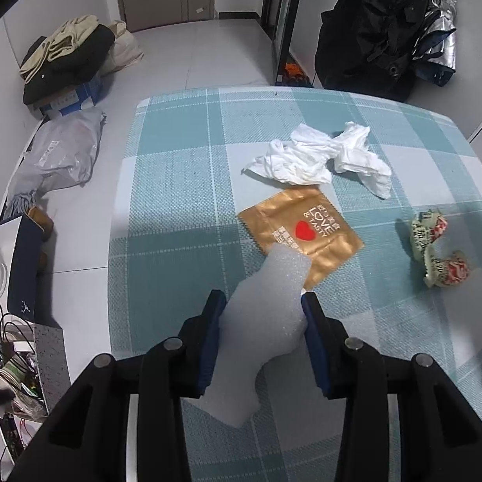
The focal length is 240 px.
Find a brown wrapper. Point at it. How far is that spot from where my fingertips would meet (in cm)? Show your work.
Where the fingertips would meet: at (260, 302), depth ≈ 13.1 cm
Brown wrapper: at (300, 219), depth ≈ 14.6 cm
Ahead = object depth - fingertip depth = 14.6 - 13.1 = 1.5 cm
Right of the fingertips ≈ 2.4 cm
Down from the fingertips ≈ -4.7 cm
Total distance = sqrt(ahead^2 + right^2 + down^2) = sqrt(1.5^2 + 2.4^2 + (-4.7)^2) = 5.5 cm
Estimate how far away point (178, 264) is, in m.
0.130
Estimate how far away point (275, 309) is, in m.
0.094
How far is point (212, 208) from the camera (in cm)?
14.6
